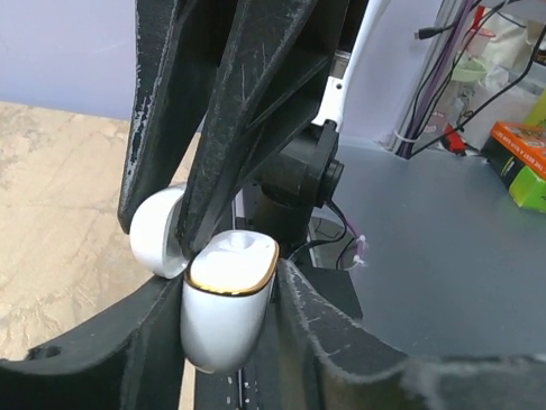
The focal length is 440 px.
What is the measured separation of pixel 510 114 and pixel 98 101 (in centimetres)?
72.5

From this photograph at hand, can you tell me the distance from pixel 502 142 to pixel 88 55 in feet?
2.267

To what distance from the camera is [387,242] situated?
55.1cm

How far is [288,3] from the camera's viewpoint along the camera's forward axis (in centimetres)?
10.5

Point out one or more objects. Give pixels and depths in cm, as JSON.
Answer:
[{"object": "case", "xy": [225, 319], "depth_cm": 11.1}]

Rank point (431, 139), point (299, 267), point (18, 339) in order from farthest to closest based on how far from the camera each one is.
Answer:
point (431, 139)
point (299, 267)
point (18, 339)

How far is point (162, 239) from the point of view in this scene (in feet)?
0.369

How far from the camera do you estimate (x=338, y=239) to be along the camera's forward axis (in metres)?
0.524

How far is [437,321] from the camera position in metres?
0.459

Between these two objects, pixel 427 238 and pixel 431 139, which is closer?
pixel 427 238

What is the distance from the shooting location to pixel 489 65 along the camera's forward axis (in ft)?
2.569

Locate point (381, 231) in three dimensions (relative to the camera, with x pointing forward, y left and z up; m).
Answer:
(0.566, -0.138, -0.034)

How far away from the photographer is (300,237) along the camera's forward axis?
48.7 cm

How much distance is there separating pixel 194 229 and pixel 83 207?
408mm

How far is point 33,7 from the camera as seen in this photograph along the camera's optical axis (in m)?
0.592

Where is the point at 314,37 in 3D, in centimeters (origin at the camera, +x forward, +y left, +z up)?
(13.9, -1.3, 5.3)

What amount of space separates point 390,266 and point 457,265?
0.097 metres

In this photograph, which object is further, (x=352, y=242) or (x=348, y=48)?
(x=352, y=242)
